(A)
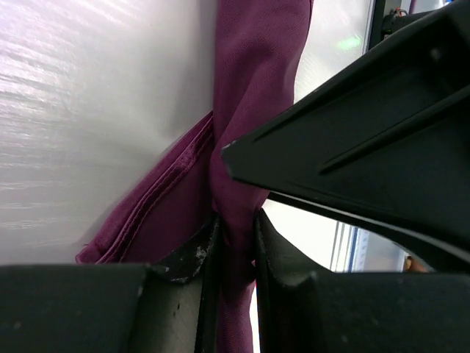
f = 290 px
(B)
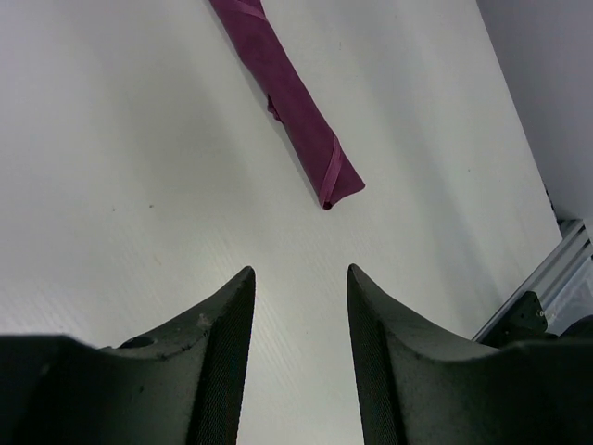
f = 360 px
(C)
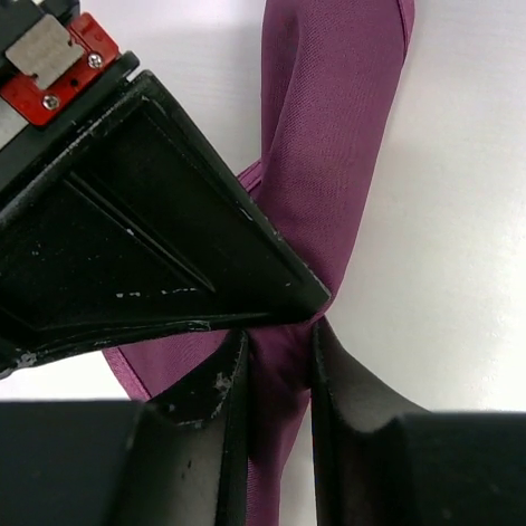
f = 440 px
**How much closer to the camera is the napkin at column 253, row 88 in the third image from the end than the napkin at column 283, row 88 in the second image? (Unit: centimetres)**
21.9

